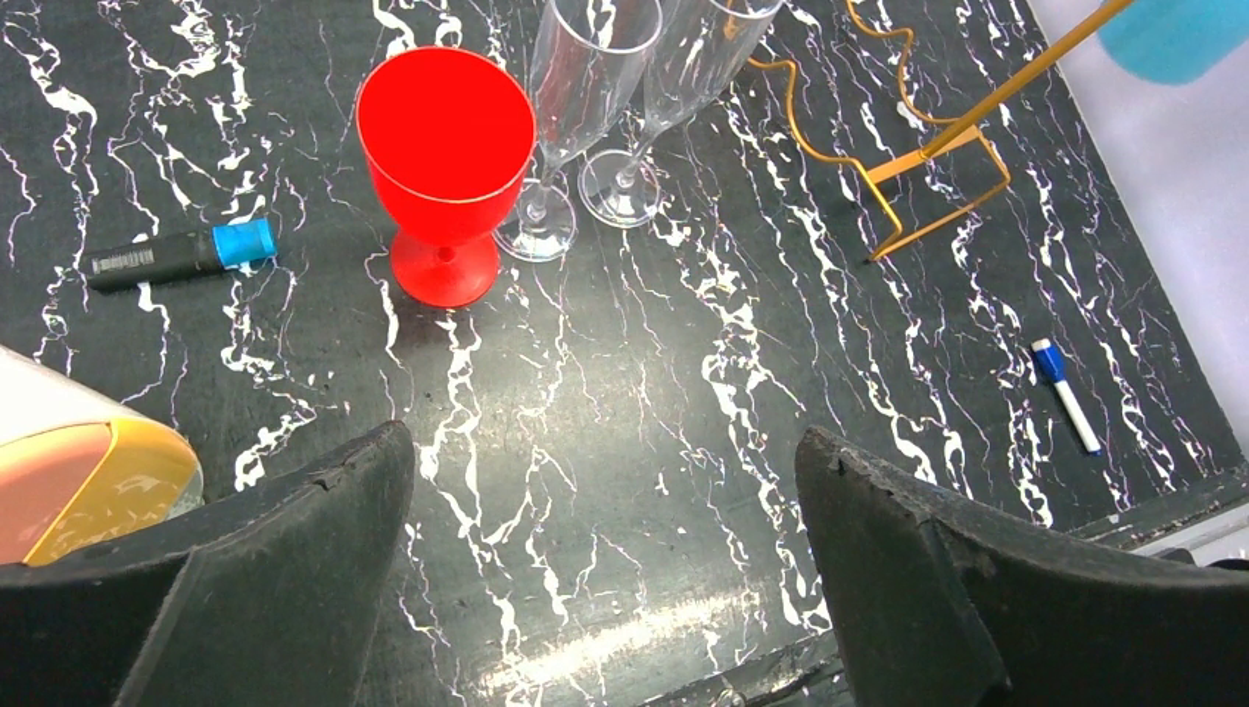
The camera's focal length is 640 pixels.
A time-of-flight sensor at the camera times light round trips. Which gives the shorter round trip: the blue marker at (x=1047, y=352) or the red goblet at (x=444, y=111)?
The red goblet
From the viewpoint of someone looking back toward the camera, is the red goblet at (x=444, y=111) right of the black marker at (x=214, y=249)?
No
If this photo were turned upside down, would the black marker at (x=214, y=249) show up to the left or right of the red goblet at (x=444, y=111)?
Right
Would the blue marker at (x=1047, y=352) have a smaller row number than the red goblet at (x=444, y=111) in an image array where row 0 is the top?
No
